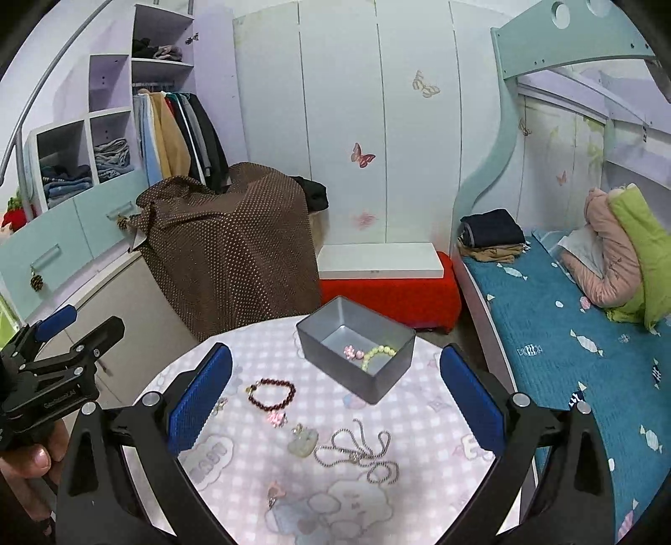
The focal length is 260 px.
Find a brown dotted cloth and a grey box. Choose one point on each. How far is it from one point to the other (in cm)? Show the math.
Brown dotted cloth: pixel (231, 260), depth ~ 71.0 cm
Grey box: pixel (341, 324), depth ~ 44.0 cm
Gap across the image ~ 33.5 cm
Depth gap = 71.0 - 44.0 = 27.0 cm
Total distance = sqrt(gap across the image**2 + depth gap**2) = sqrt(33.5**2 + 27.0**2) = 43.0 cm
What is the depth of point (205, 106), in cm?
106.8
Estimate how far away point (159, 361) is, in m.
0.816
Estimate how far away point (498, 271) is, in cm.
100.6
